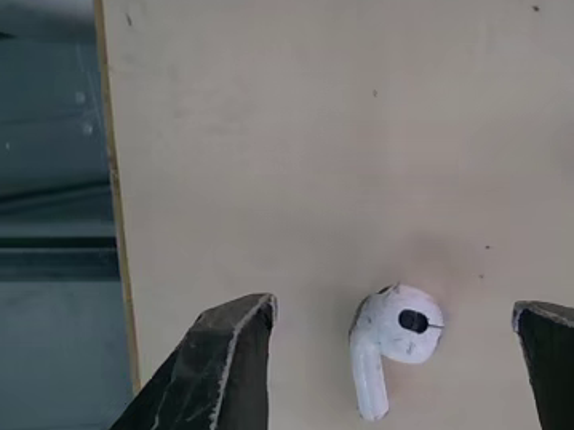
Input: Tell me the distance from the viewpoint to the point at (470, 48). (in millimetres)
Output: That's 106 millimetres.
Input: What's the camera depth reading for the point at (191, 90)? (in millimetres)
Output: Depth: 115 millimetres.
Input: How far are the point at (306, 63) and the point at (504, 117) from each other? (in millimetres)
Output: I'd say 36 millimetres.
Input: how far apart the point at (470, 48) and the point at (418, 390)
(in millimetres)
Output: Around 65 millimetres.
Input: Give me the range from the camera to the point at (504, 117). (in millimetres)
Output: It's roughly 108 millimetres from the lens.
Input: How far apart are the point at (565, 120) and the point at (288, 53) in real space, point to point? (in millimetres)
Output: I'd say 50 millimetres.
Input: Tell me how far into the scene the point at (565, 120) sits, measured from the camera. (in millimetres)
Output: It's about 106 millimetres away.
